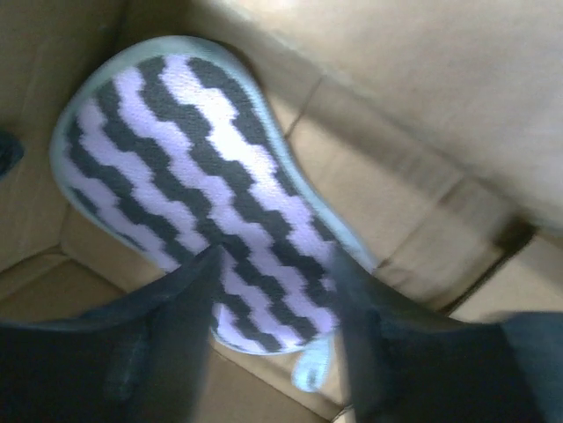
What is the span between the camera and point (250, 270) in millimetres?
150

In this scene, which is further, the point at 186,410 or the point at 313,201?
the point at 313,201

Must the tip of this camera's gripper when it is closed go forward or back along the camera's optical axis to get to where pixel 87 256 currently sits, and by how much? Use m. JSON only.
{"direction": "forward", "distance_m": 0.031}

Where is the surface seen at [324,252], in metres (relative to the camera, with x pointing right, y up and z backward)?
(0.015, -0.018, -0.144)

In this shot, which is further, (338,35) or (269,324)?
(269,324)

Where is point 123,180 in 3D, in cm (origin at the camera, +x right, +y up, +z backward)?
(-6.6, 1.2, -13.7)

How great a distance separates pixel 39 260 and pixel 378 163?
16.8 centimetres

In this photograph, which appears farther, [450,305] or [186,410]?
[450,305]

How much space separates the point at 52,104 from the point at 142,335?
0.10m

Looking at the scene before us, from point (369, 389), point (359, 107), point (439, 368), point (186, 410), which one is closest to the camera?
point (439, 368)

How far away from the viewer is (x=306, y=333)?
0.16m

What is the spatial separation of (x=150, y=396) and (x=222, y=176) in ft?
0.26

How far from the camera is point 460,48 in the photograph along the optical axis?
117 mm

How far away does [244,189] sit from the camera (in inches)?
5.39

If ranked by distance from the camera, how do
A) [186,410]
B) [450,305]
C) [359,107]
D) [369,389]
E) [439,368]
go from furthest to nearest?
[450,305] → [359,107] → [186,410] → [369,389] → [439,368]

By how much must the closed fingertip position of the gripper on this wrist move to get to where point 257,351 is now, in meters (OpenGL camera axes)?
(-0.010, -0.050, -0.018)

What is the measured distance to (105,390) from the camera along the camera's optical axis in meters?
0.06

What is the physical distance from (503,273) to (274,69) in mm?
121

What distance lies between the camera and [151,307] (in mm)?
82

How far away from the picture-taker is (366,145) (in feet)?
0.44

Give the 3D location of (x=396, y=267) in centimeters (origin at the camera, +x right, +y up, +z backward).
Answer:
(4.6, -2.5, -14.7)

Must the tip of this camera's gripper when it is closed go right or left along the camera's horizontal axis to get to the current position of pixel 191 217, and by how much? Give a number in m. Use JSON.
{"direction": "left", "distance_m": 0.035}

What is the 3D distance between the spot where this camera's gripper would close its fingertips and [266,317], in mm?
32

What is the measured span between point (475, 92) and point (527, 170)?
0.04 m

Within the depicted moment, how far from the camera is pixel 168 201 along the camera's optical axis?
5.53 inches

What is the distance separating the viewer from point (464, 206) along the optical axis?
0.14 metres
